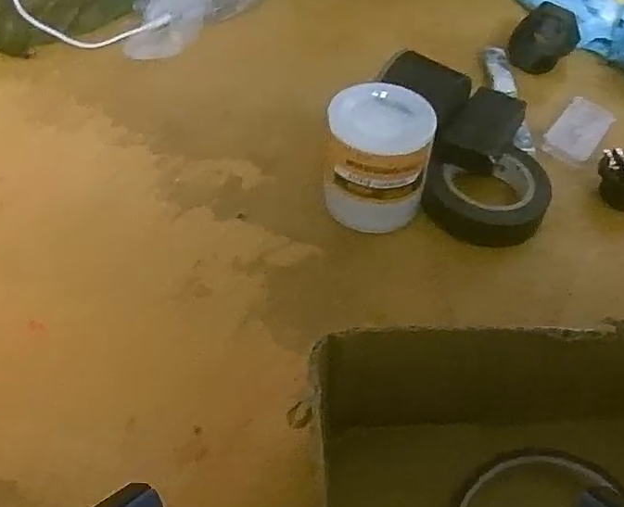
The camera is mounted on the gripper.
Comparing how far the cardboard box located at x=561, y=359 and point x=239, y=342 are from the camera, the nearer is the cardboard box located at x=561, y=359.
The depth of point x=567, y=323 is 33.4 centimeters.
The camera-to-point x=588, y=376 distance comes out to 26.5 centimeters.
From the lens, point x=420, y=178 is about 34.7 centimeters away.
